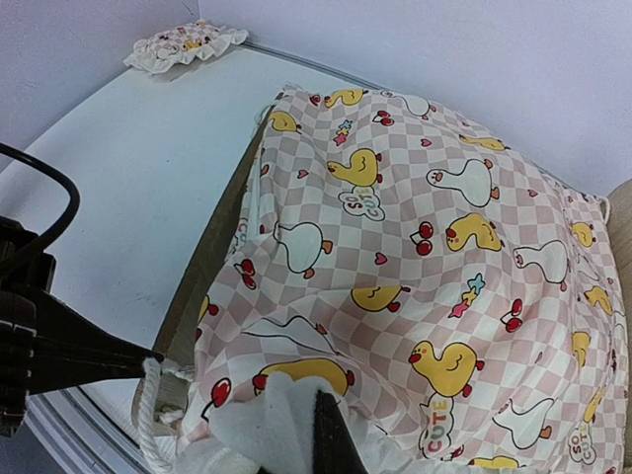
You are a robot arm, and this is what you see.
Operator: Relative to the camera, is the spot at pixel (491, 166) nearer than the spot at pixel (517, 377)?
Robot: nope
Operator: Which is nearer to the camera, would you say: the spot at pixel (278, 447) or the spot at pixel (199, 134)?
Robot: the spot at pixel (278, 447)
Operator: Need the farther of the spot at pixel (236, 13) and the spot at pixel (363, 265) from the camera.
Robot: the spot at pixel (236, 13)
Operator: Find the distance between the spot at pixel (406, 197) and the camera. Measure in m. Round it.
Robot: 0.26 m
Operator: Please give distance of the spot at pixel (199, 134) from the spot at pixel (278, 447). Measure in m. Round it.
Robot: 0.56 m
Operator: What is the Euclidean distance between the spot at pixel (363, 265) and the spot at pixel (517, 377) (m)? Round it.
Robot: 0.14 m
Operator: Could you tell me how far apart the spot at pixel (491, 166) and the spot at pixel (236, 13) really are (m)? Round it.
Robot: 0.75 m
